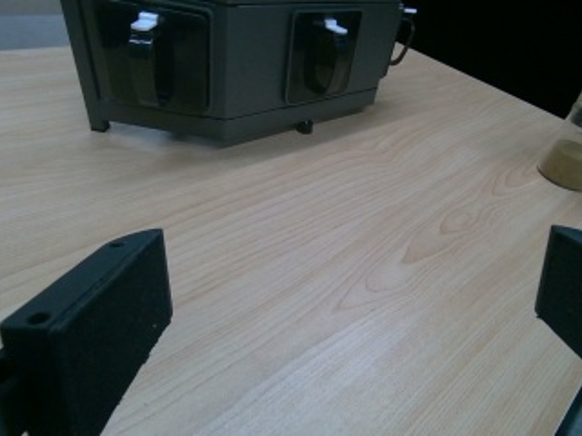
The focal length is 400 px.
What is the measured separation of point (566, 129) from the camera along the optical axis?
0.424 meters

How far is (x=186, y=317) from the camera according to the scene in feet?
0.816

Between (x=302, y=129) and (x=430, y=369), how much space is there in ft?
0.985

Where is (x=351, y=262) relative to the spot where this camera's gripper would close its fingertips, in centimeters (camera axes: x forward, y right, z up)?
(19.2, 3.2, -2.7)

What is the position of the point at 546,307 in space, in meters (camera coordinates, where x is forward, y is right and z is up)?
(0.092, 0.062, -0.022)

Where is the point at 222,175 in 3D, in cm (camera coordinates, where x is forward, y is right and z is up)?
(37.4, -6.3, 4.0)

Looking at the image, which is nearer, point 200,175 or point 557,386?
point 557,386

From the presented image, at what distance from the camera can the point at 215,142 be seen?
418 mm

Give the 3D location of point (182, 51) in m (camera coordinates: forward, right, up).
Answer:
(0.339, -0.091, 0.141)

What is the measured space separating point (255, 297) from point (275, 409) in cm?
7.7

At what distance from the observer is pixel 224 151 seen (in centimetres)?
40.6

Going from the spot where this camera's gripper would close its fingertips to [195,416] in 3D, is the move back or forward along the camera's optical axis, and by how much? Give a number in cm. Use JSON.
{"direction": "forward", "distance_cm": 9.0}

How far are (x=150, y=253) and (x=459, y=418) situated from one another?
0.209 metres

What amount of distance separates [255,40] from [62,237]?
0.737ft

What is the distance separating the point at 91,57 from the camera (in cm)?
35.3

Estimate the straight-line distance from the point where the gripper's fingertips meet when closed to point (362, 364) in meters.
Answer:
0.151

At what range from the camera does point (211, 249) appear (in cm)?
29.7

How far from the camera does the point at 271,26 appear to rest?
35.4 cm

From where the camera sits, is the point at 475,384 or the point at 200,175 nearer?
the point at 475,384

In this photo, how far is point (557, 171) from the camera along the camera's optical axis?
1.439 ft

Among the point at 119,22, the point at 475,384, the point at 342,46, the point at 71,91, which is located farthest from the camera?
the point at 71,91

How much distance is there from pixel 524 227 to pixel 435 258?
12.2 cm

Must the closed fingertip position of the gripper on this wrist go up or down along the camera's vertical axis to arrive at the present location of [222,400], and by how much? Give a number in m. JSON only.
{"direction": "down", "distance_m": 0.089}

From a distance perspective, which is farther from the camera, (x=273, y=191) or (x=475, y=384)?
(x=273, y=191)

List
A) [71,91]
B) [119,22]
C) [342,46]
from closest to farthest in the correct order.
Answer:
1. [119,22]
2. [342,46]
3. [71,91]

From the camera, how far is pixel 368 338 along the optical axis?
9.93 inches

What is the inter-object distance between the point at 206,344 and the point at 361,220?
17.3 centimetres
